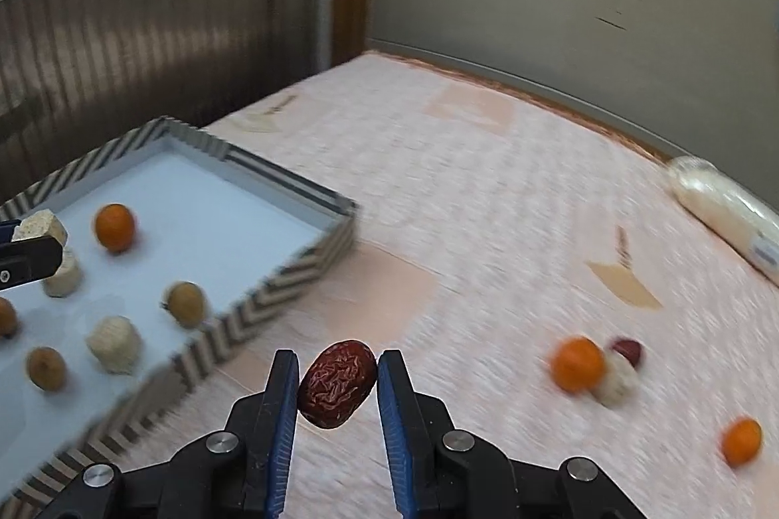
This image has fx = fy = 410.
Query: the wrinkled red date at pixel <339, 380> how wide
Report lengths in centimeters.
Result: 1.8cm
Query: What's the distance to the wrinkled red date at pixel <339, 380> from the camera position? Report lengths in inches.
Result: 4.5in
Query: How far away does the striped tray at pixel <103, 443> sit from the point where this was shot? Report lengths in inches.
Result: 6.1in
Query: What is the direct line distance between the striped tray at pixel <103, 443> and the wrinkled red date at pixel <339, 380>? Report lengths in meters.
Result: 0.125m
